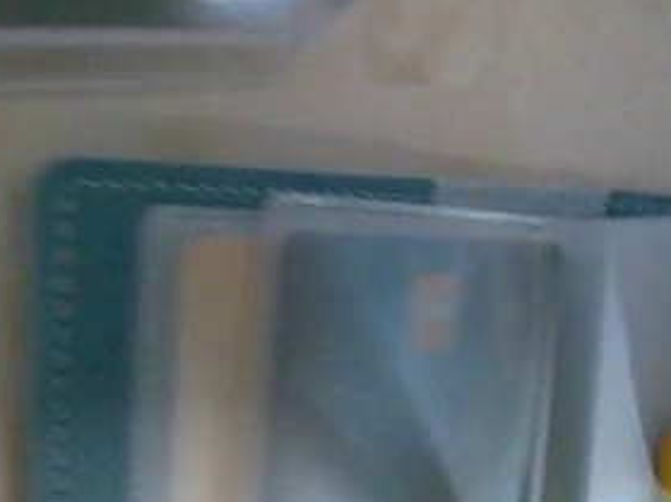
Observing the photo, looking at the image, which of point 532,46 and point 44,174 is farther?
point 532,46

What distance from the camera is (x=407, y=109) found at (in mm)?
143

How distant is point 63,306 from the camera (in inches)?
4.21

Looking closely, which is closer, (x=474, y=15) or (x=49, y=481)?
(x=49, y=481)

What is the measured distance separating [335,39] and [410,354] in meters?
0.045

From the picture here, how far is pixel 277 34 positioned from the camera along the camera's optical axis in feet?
0.422

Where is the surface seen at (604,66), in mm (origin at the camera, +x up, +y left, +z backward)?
(31, -46, -167)

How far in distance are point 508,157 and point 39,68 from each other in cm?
7.7

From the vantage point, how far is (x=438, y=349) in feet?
0.449

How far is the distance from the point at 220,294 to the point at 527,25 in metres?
0.072

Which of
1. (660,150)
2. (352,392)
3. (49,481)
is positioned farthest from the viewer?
(660,150)

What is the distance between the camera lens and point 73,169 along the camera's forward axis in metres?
0.111

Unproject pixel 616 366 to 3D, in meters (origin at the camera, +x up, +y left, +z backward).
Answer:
(-0.019, -0.047, -0.159)

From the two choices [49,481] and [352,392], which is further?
[352,392]

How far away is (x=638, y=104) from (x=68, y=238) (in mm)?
109

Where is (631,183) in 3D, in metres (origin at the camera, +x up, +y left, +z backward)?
(0.012, -0.053, -0.174)

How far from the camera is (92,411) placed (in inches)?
4.28

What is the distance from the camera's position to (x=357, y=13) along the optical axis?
0.445ft

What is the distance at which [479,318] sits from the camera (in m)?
0.141

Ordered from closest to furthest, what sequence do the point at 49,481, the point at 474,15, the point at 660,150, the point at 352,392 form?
the point at 49,481
the point at 352,392
the point at 474,15
the point at 660,150

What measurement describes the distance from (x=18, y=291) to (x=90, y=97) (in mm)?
25

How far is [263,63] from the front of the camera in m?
0.127

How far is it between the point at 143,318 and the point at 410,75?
5.6 centimetres
